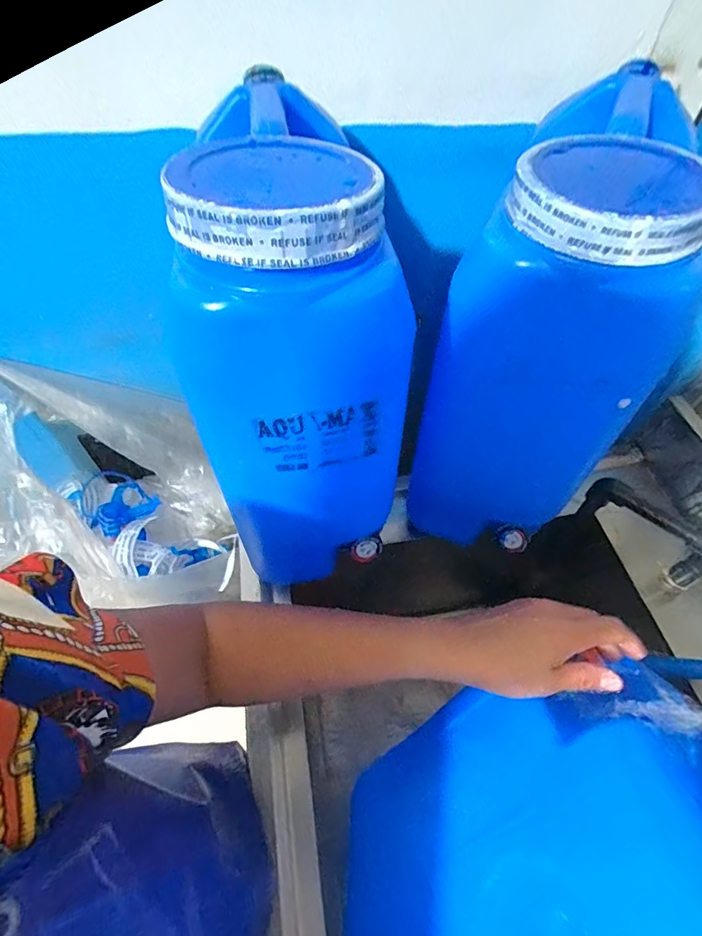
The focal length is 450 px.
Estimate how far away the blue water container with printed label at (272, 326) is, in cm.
37.6
